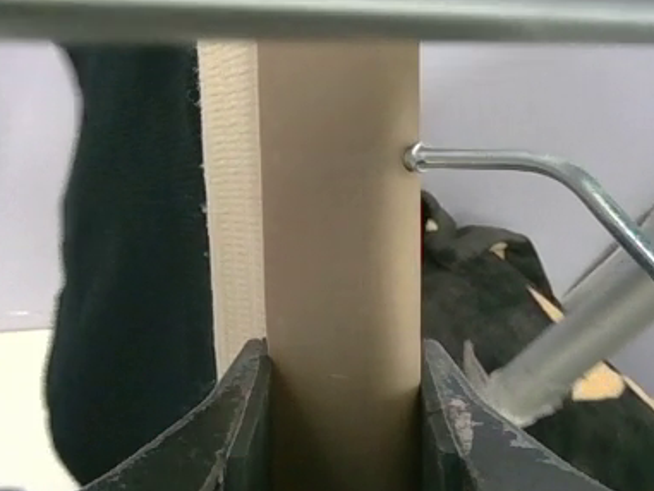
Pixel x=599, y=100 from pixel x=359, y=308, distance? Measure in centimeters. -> 54.9 cm
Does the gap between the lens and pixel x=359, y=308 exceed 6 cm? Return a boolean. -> true
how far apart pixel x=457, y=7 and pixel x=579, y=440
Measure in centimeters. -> 43.9 cm
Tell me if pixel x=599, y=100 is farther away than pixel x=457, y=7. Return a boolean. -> true
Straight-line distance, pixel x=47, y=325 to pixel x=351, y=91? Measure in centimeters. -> 55.6 cm
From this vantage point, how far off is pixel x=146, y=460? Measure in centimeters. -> 8.9 cm
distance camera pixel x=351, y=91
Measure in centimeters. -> 11.0 cm
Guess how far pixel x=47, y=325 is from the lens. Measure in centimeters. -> 60.9 cm
